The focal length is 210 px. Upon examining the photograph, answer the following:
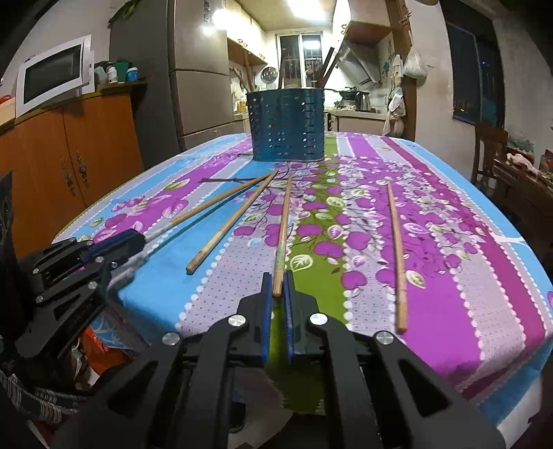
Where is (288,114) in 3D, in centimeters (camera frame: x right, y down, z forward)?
(1.8, -20.8, 34.6)

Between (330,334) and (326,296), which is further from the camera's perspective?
(326,296)

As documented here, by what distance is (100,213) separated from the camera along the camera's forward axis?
292 mm

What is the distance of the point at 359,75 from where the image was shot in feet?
6.541

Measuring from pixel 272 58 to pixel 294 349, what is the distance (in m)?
3.923

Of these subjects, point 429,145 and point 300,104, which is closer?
point 300,104

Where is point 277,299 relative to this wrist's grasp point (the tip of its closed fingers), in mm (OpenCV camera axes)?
(-2, 10, 5)

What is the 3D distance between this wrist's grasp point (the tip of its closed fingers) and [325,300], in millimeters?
31

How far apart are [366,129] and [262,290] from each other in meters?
1.832

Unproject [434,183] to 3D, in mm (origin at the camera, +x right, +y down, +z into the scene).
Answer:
(273, -79, 290)

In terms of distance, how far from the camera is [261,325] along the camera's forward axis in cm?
8.1

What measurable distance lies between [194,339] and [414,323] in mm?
125

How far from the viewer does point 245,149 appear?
534 millimetres

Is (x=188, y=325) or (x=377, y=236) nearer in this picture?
(x=188, y=325)

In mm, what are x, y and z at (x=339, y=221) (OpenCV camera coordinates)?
(61, -7, 207)

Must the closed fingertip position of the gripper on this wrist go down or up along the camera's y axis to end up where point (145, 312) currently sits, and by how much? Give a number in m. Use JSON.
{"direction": "down", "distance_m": 0.025}

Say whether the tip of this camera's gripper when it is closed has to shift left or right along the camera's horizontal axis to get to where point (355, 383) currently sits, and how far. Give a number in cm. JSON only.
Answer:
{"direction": "right", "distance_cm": 2.2}

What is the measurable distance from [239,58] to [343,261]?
323.3 centimetres

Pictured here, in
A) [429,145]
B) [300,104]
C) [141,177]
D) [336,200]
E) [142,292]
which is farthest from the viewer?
[429,145]

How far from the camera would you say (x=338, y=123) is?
157.5 centimetres

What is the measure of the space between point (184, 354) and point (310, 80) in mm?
3938

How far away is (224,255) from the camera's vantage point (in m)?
0.177

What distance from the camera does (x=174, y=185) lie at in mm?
348

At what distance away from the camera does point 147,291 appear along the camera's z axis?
0.466 feet

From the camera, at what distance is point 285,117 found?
1.150 ft

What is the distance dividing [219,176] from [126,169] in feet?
2.698

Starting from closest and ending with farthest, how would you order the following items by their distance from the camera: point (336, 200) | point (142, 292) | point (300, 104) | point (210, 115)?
point (142, 292), point (336, 200), point (300, 104), point (210, 115)
